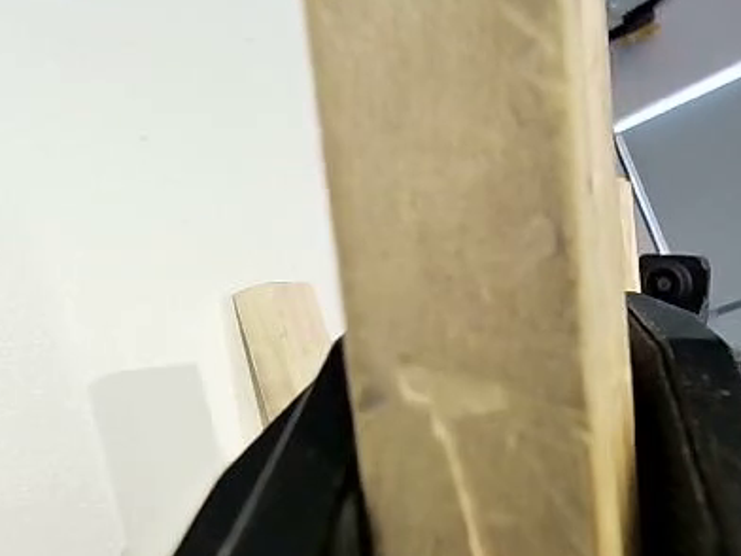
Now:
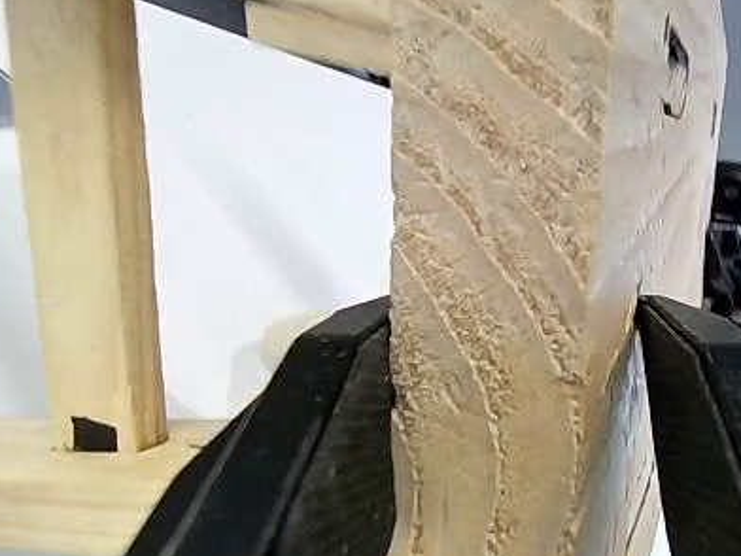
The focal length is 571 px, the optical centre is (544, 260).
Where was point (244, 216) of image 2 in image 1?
[277, 166]
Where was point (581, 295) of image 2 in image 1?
moved
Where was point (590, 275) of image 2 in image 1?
moved
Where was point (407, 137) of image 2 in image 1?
moved
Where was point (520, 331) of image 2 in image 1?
moved
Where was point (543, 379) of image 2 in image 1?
moved
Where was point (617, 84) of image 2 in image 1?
moved
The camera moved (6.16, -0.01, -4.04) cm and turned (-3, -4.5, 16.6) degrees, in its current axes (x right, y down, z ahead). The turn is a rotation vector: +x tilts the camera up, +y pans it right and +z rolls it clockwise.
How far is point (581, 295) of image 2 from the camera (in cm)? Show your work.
Same point in image 1: it moved, so can't triangulate
Depth by eye ≈ 7.3 cm
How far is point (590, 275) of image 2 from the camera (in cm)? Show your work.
Same point in image 1: it moved, so can't triangulate
Depth by eye ≈ 7.3 cm
